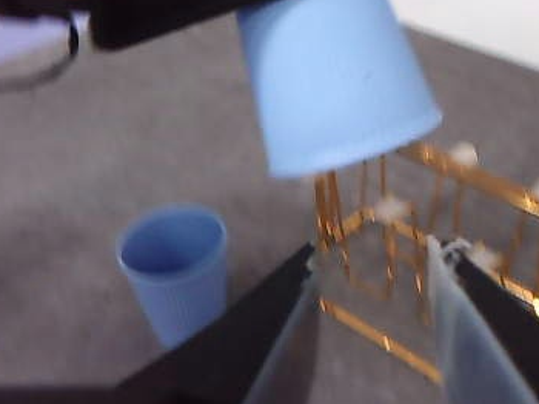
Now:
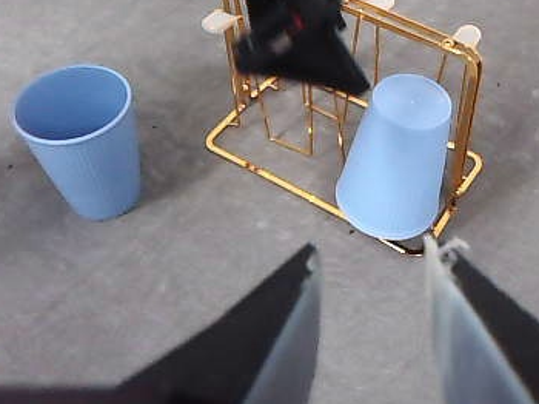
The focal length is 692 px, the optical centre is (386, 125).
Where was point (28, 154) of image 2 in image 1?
[126, 289]
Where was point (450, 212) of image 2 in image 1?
hidden
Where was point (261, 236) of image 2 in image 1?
[336, 382]
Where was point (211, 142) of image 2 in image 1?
hidden
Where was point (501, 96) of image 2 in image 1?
out of view
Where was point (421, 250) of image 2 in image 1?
out of view
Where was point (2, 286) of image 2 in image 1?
out of view
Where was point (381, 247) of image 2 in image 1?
hidden
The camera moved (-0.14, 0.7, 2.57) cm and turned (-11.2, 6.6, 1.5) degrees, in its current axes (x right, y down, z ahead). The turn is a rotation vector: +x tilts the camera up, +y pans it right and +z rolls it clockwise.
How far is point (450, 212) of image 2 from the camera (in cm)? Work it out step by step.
Same point in image 1: hidden, so can't triangulate
Estimated depth ≈ 58.5 cm
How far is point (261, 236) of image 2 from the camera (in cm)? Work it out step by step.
Same point in image 1: (336, 382)
Lens distortion: small
Corrected for the turn = (336, 382) rotated by (11.2, -6.6, -1.5) degrees = (264, 241)
Disparity in y = 241 − 236 = 5 px, too small to triangulate
Estimated depth ≈ 56.1 cm
